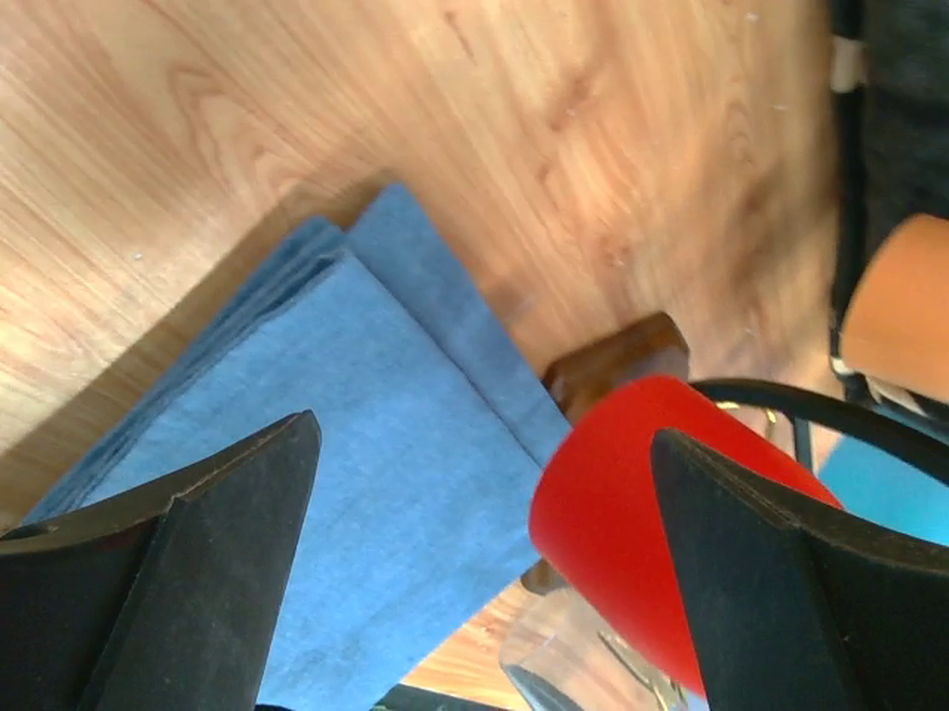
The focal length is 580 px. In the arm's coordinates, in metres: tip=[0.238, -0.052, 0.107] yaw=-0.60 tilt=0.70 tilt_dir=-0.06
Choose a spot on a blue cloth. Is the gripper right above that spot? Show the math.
Blue cloth: at (439, 430)
Spot straight below the gripper: (361, 326)
Error right in the picture ~ 0.039 m
Error up in the picture ~ -0.071 m
Picture right, in the arm's axes = (cos(yaw), sin(yaw)) = (cos(-0.60), sin(-0.60)) = (0.825, -0.565)
Picture up, in the arm's axes = (-sin(yaw), cos(yaw)) = (0.565, 0.825)
Move = error right * picture right + error up * picture up = 0.039 * (0.825, -0.565) + (-0.071) * (0.565, 0.825) = (-0.008, -0.081) m
Goal = tip + move = (0.238, -0.052) + (-0.008, -0.081) = (0.230, -0.133) m
Length of the move = sqrt((-0.008)**2 + (-0.081)**2) = 0.081 m
Lined up (within 0.02 m)? 0.081 >= 0.02, so no
